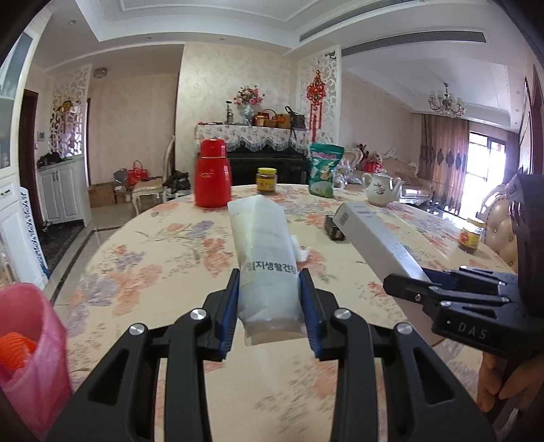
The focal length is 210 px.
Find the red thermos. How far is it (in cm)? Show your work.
Pixel: (213, 177)
Edges: (195, 172), (231, 174)
Apparent span = sqrt((231 - 195)^2 + (174 - 172)^2) = 36 px
Real span: about 12.4 cm
Depth = focal length * real span / apparent span = 210 * 12.4 / 36 = 72.3 cm
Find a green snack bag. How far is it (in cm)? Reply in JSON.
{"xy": [323, 170], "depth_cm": 89.8}
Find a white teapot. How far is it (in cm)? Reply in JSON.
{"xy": [381, 189], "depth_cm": 83.2}
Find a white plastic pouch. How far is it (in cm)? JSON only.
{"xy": [264, 252], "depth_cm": 11.9}
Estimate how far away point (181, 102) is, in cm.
220.8
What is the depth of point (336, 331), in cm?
7.5
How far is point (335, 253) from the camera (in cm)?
45.2
